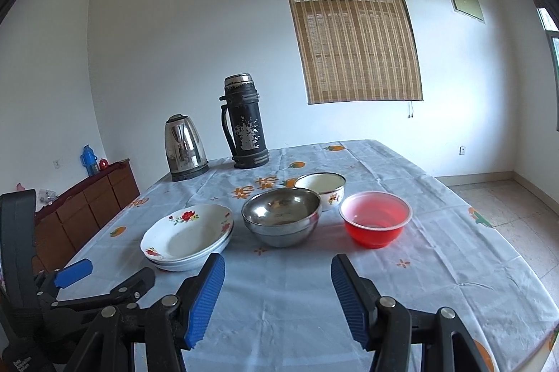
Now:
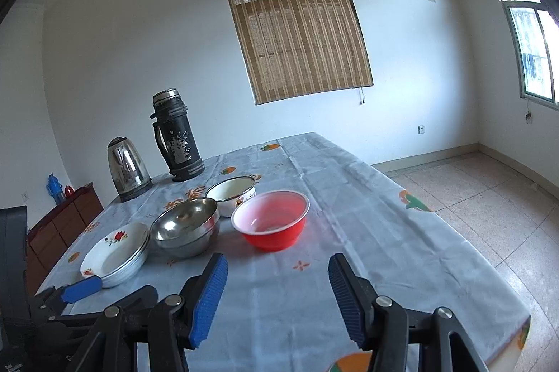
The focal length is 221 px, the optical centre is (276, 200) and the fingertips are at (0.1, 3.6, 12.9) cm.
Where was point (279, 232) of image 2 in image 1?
[387, 231]
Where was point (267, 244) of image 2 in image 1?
[372, 241]
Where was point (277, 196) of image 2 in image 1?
[377, 197]
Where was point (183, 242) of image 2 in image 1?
[286, 231]
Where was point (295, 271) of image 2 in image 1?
[399, 268]
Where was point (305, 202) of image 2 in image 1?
[407, 205]
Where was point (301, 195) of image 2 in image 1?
[399, 199]
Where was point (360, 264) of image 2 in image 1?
[450, 266]
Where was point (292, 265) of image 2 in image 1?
[395, 263]
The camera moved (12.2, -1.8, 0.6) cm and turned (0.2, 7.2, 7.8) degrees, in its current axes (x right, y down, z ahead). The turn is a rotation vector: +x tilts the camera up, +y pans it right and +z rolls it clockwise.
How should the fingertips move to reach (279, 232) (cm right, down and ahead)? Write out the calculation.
Match in image 1: (387, 231)
Lens distortion: too large to triangulate
Depth ≈ 28.4 cm
Right of the camera ≈ 0.4 cm
Down from the camera ≈ 4.3 cm
From the fingertips = (right, down, depth) - fingertips = (0.4, 4.3, 28.4) - (0.1, 3.6, 12.9) = (0.3, 0.7, 15.5) cm
Between the fingers? no
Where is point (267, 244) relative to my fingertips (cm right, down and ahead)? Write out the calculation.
Match in image 1: (372, 241)
Lens distortion: too large to triangulate
Depth ≈ 29.8 cm
Right of the camera ≈ -1.2 cm
Down from the camera ≈ 6.1 cm
From the fingertips = (right, down, depth) - fingertips = (-1.2, 6.1, 29.8) - (0.1, 3.6, 12.9) = (-1.3, 2.5, 16.9) cm
Between the fingers? no
